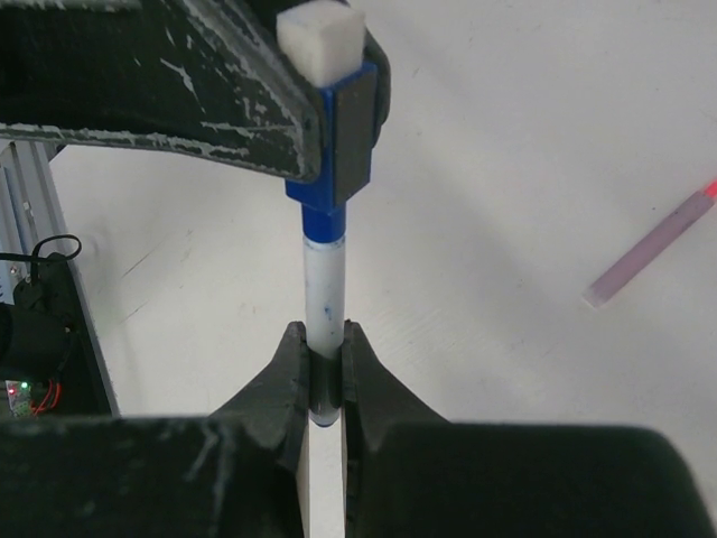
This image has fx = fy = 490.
From where the picture was taken, the spot at 705,95 is about 28.9 cm away.
The 3D distance between the spot at 705,95 and the spot at 362,132 comes to 29.7 cm.
From the spot at 661,248 to the spot at 35,206 it is 57.3 cm.
Ranking the spot at 515,27 and the spot at 118,277 by depth, the farther comes out as the spot at 118,277.
The actual distance between the spot at 120,382 and the spot at 515,27 is close to 41.0 cm.
Measured from the camera, the spot at 661,248 is 26.9 cm away.
From the viewpoint of this photo, the spot at 35,206 is 50.8 cm away.
The z-distance from the camera to the spot at 362,132 is 8.2 cm.
